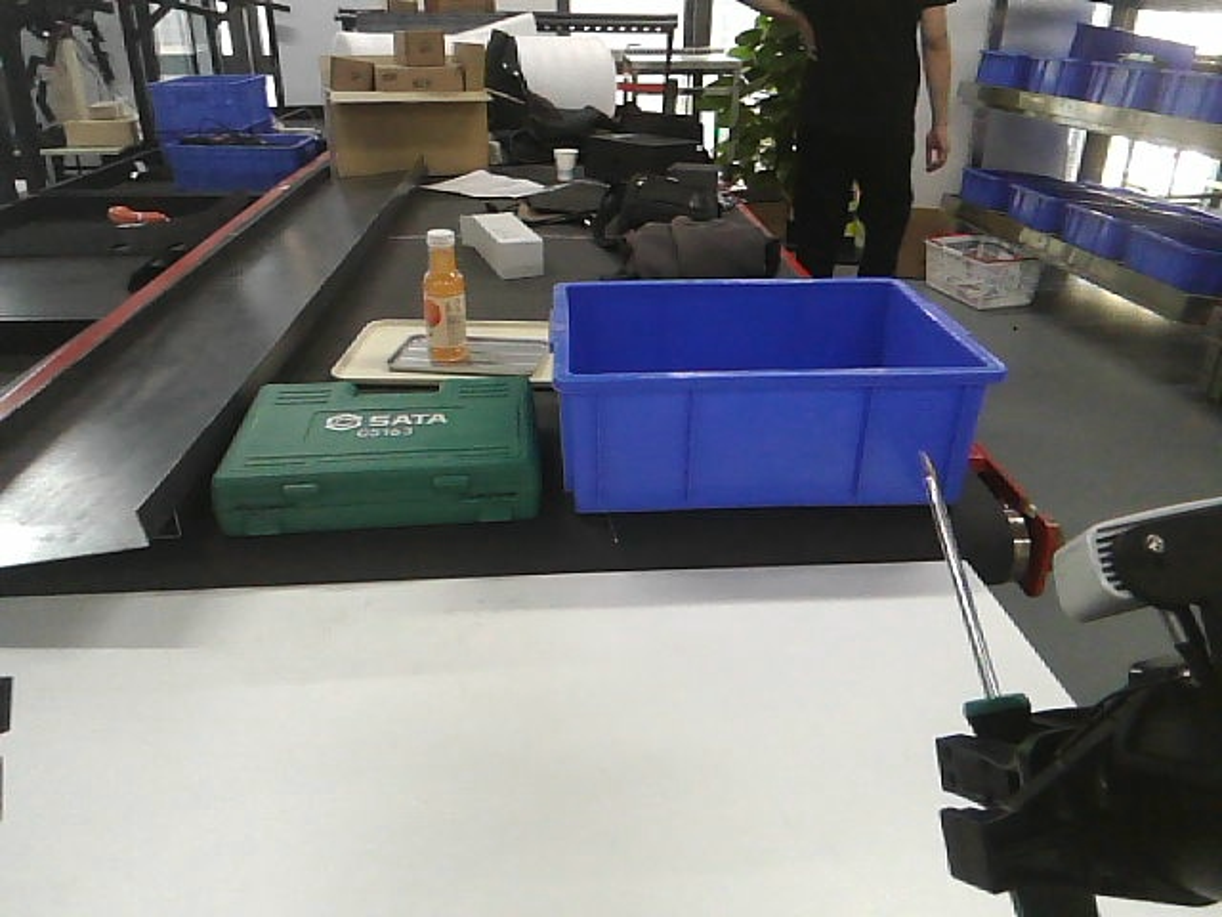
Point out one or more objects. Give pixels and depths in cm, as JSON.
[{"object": "right green-handled screwdriver", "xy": [986, 709], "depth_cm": 36.9}, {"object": "white paper cup", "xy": [566, 157], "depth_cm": 280.6}, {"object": "grey metal tray", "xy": [516, 356], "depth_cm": 148.9}, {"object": "orange juice bottle", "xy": [445, 302], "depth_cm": 141.0}, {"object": "beige plastic tray", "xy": [367, 354], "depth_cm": 148.9}, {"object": "blue bin", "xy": [218, 165], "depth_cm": 324.9}]
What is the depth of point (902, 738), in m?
0.805
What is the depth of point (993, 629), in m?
0.948
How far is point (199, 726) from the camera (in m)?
0.819
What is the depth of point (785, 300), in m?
1.274
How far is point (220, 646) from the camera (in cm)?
92.1
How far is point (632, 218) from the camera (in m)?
2.091
